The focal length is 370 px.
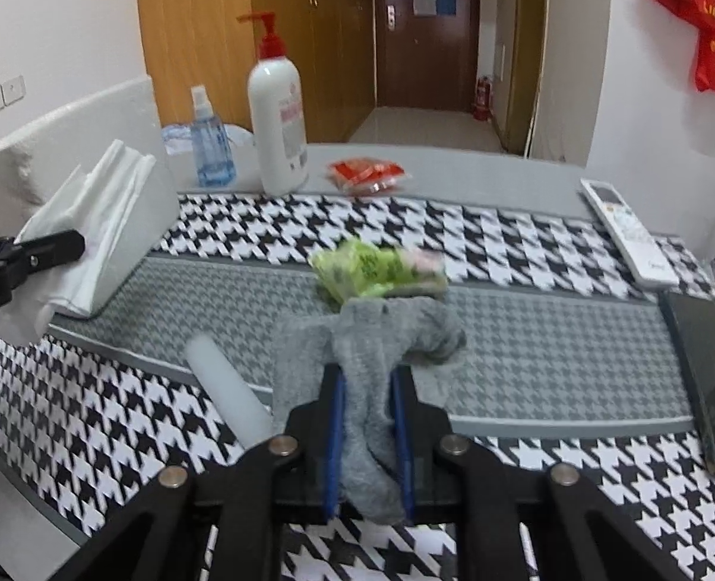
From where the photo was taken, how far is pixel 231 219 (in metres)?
0.35

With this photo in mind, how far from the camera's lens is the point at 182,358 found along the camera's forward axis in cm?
21.9

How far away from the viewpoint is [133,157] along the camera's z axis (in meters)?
0.20

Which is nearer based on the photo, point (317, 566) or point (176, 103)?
point (317, 566)

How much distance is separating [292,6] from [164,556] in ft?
6.28

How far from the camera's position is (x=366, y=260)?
0.741ft

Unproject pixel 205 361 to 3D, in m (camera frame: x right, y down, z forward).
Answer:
(-0.091, 0.043, 0.204)

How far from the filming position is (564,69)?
1180 mm

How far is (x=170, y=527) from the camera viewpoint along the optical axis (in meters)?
0.05

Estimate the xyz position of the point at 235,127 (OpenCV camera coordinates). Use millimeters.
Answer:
(-508, -667, 1338)

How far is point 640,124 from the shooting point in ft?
2.92

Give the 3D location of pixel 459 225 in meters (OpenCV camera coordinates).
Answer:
(0.094, -0.059, 0.322)

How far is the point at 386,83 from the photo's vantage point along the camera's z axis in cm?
333.2

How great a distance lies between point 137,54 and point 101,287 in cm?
157.9

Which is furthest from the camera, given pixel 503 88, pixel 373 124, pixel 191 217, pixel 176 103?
pixel 373 124

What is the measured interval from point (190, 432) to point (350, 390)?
0.12m

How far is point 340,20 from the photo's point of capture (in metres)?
2.01

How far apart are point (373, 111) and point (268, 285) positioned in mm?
3624

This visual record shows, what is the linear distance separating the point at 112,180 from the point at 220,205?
188mm

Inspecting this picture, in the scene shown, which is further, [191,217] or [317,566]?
[191,217]

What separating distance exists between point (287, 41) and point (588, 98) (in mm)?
1314

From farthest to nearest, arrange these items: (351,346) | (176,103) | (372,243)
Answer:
1. (176,103)
2. (372,243)
3. (351,346)

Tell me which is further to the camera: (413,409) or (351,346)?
(351,346)
